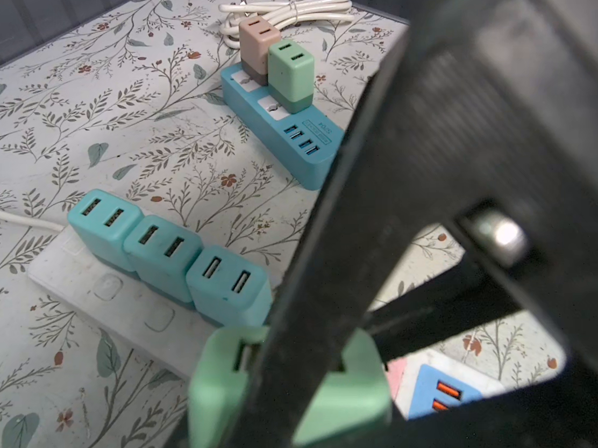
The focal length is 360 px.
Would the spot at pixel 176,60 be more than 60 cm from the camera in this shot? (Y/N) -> N
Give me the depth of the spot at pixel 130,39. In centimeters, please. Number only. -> 45.2
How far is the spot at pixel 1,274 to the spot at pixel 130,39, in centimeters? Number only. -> 31.6
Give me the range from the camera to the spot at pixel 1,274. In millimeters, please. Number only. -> 269
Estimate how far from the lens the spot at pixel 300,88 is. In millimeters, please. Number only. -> 313
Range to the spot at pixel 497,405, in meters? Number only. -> 0.060
